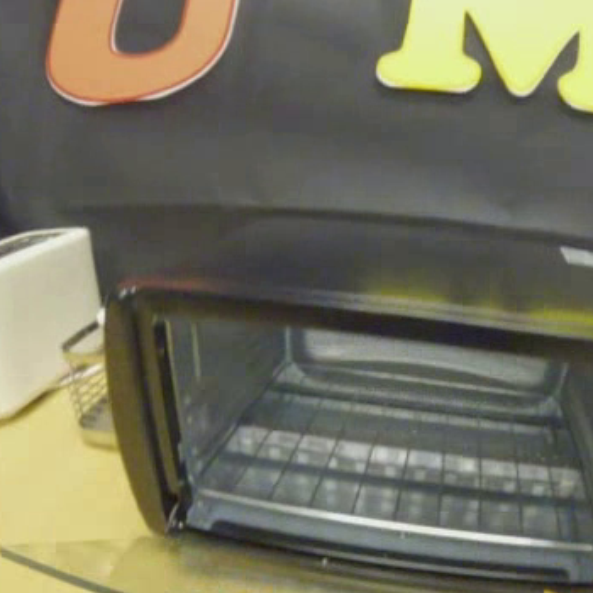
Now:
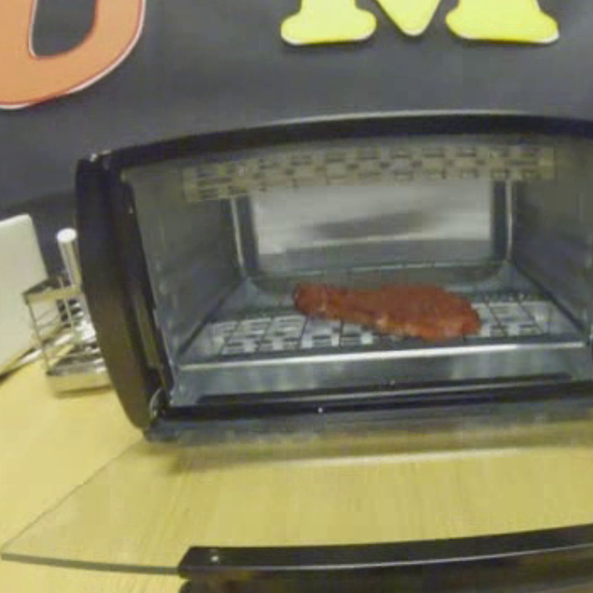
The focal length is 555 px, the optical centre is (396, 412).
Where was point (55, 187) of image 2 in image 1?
[120, 200]
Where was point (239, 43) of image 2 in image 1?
[330, 74]
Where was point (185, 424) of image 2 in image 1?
[198, 538]
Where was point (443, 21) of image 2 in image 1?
[554, 83]
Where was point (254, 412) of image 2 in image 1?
[263, 547]
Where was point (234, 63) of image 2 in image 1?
[321, 96]
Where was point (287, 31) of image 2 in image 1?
[383, 69]
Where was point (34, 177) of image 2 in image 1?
[101, 183]
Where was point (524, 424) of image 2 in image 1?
out of view
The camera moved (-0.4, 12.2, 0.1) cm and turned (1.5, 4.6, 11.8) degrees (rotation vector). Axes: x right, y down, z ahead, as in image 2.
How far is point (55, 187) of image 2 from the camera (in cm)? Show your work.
In image 1: (120, 200)
Lens distortion: too large to triangulate
Depth by eye ≈ 56.2 cm
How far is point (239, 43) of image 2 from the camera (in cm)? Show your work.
In image 1: (330, 74)
Lens distortion: too large to triangulate
Depth by eye ≈ 51.1 cm
